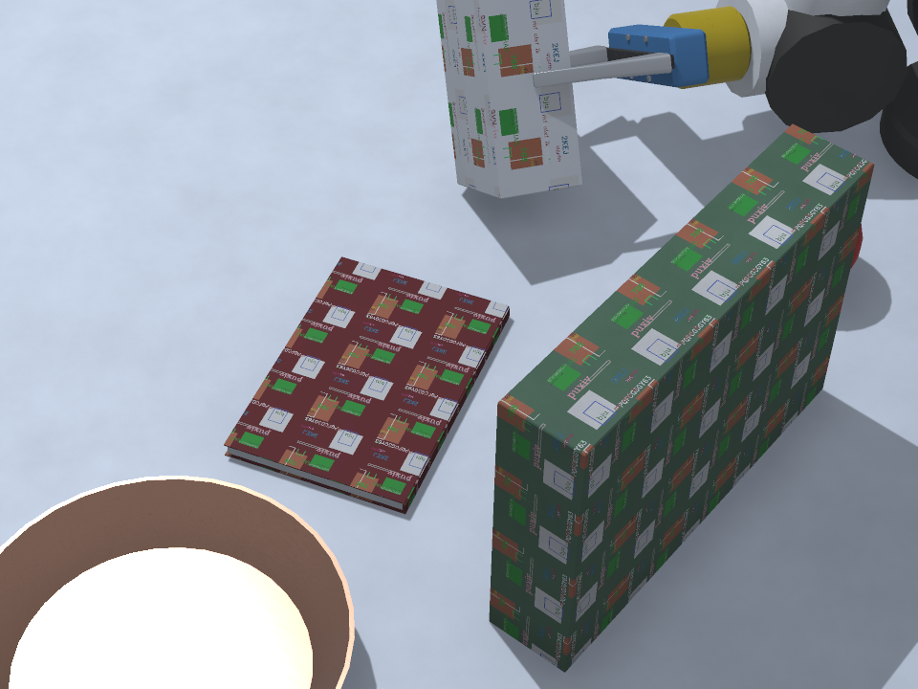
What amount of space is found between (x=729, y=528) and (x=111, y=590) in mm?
403

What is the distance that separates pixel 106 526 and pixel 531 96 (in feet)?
1.412

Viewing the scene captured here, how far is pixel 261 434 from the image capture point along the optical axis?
128.3 centimetres

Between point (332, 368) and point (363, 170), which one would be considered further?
point (363, 170)

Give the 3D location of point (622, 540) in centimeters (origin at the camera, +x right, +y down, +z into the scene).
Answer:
(9.8, 11.7, 113.5)

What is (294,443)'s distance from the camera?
50.32 inches

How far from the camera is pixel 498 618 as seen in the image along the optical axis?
1.185m

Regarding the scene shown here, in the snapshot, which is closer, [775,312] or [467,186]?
[775,312]

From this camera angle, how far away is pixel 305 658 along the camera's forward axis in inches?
46.11

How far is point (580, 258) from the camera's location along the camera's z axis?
1417 millimetres

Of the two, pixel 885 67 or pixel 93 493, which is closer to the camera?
pixel 93 493

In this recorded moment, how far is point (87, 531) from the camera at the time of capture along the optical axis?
1.209 m

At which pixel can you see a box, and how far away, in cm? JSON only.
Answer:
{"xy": [669, 394], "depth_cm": 107.6}

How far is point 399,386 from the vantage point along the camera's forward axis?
1314 millimetres

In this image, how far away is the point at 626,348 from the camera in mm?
1067

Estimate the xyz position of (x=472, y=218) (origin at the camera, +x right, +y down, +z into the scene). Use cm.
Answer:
(1.1, -9.6, 144.5)

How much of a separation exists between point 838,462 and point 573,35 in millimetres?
488

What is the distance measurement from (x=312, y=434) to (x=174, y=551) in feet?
0.413
